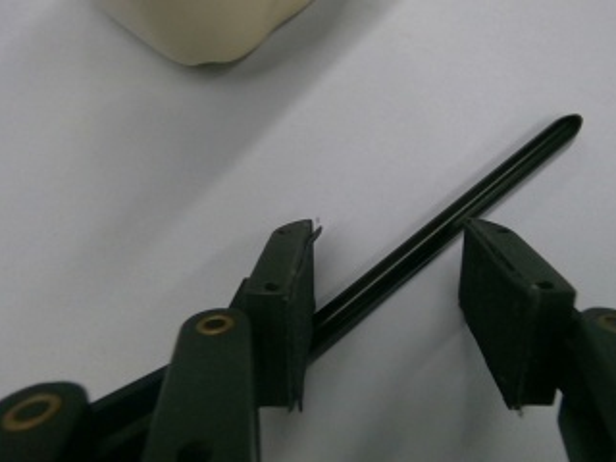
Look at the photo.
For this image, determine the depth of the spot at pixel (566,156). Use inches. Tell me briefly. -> From where the picture was taken, the spot at pixel (566,156) is about 4.5 inches away.
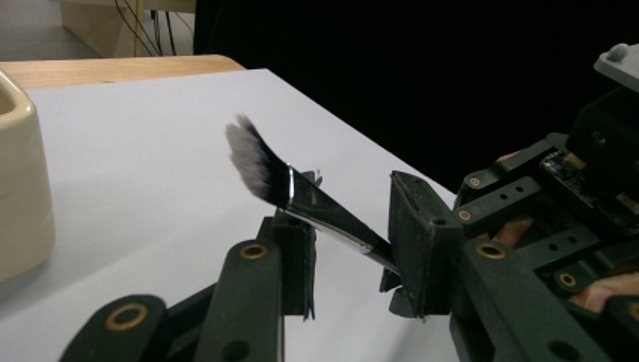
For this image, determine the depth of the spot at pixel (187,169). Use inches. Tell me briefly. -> From where the picture was taken, the spot at pixel (187,169) is about 12.4 inches away.
